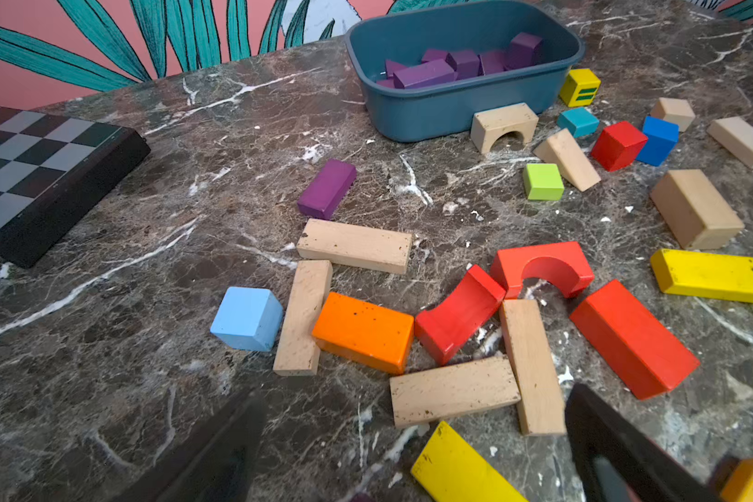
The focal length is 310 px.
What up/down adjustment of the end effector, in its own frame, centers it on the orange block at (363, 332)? down: 5.3 centimetres
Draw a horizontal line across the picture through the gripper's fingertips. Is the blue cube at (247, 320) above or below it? above
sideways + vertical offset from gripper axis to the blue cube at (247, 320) left: 10.4 centimetres, down: 5.0 centimetres
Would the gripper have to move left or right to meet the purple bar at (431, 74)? right
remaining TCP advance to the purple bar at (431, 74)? 30.2 centimetres
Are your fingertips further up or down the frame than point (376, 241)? down
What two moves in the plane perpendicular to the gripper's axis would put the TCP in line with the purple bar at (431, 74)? right: 2.0 centimetres, up: 7.3 centimetres
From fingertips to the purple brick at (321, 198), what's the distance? 21.0 centimetres
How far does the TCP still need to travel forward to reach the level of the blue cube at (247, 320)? 8.6 centimetres
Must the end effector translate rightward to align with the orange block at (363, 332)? no
